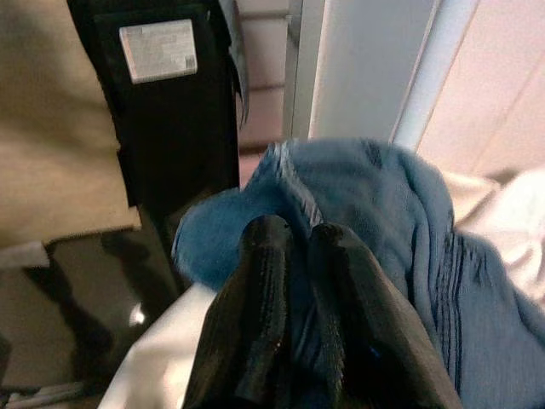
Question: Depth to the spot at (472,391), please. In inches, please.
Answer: 5.7 inches

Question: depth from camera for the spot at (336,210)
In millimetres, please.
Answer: 153 millimetres

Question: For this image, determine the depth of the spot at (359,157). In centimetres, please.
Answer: 19.5 centimetres

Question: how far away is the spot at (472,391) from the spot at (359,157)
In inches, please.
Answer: 4.8 inches

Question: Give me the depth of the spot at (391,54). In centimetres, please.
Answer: 18.9 centimetres

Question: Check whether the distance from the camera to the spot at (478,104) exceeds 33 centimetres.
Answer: no

